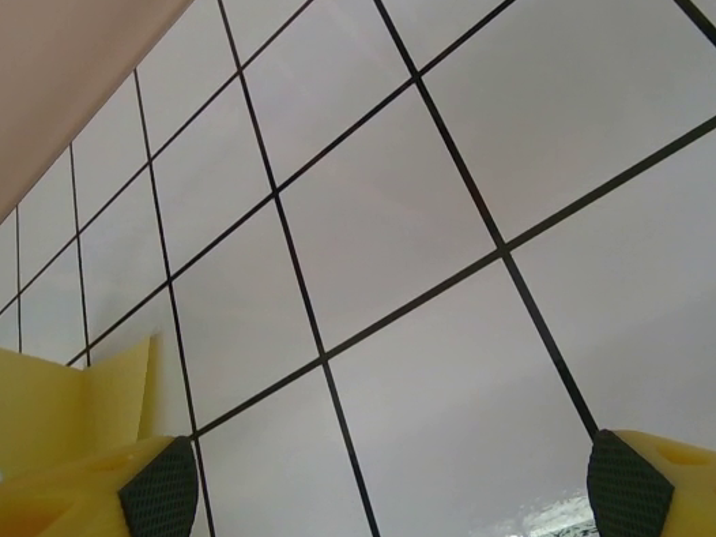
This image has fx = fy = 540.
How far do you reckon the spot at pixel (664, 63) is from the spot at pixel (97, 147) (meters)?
0.414
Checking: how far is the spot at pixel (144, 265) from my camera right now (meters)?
0.367
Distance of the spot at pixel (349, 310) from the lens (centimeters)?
25.2
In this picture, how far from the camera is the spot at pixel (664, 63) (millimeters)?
187
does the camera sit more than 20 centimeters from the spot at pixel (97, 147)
yes
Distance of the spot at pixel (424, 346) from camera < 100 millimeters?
no
